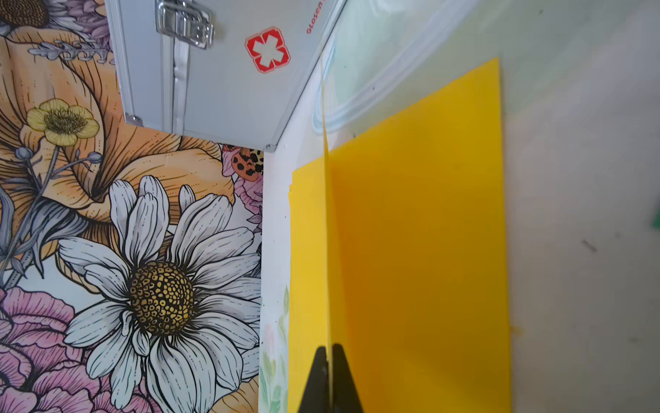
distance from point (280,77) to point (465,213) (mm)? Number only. 212
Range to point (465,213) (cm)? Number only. 10.4
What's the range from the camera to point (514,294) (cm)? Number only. 9.0
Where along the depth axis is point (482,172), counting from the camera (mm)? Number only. 100
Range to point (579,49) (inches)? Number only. 3.2
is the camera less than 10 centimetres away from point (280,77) nope
